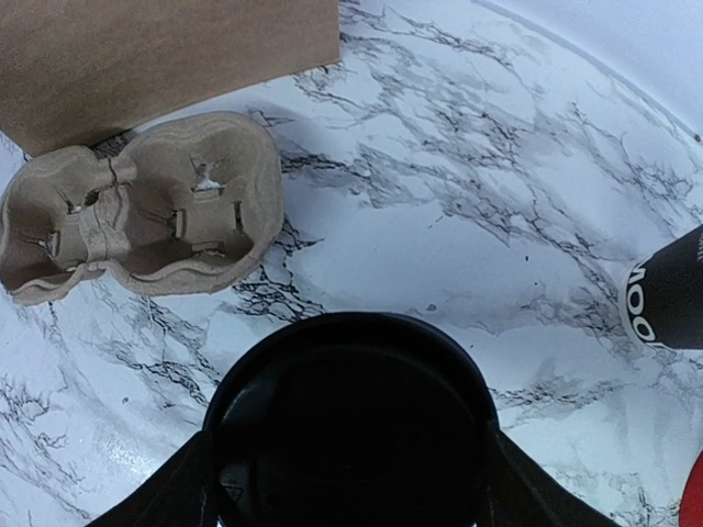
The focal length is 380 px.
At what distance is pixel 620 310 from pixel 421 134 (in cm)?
18.8

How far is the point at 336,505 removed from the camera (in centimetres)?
8.9

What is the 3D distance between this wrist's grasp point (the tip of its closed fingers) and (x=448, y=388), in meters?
0.033

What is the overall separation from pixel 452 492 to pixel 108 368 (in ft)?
0.715

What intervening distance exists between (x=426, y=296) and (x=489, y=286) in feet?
0.135

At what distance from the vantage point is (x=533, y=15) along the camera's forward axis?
28.9cm

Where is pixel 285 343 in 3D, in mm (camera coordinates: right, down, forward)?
(-16, 23, 104)

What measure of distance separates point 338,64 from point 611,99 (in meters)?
0.246

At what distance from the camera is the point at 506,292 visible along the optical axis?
22.0 centimetres

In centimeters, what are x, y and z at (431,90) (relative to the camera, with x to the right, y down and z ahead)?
(6.6, -12.6, 25.7)

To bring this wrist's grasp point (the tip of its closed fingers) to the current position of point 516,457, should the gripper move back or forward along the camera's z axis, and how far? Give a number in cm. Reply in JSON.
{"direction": "back", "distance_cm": 2.0}

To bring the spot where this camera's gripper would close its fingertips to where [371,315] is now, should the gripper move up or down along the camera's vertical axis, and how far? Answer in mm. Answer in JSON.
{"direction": "up", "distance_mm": 37}

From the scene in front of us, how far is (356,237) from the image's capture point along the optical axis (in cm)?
22.9

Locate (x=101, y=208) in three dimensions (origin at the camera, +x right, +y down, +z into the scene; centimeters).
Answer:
(-13.6, -3.0, 18.4)

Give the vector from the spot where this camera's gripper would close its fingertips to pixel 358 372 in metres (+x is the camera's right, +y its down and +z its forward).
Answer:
(0.003, -0.022, 0.004)

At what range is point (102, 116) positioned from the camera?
0.228 metres

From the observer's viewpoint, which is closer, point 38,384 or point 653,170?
point 38,384

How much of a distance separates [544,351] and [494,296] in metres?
0.049

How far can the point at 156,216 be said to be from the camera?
0.699ft

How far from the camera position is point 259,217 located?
0.188 m

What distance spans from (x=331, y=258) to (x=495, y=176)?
0.411 feet

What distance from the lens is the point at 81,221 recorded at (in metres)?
0.185

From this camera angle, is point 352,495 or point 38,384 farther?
point 38,384

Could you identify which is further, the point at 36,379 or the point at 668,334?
the point at 36,379

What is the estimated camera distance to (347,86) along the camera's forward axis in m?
0.258

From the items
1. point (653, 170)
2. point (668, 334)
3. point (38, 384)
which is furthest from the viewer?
point (653, 170)

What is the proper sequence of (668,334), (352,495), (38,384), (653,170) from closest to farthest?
(352,495), (668,334), (38,384), (653,170)
